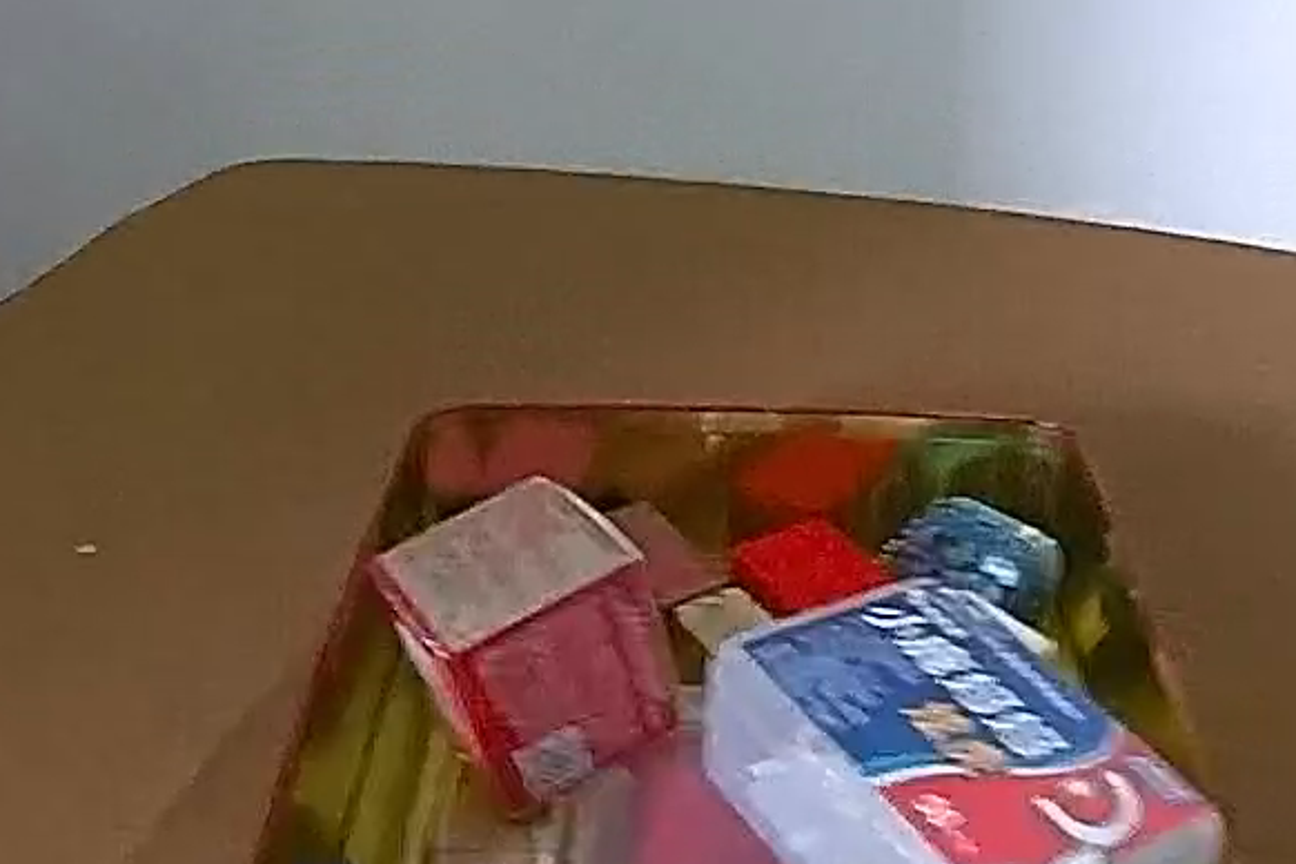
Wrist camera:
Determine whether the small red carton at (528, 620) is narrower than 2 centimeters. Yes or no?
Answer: No
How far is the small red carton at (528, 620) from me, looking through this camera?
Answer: 0.252 meters
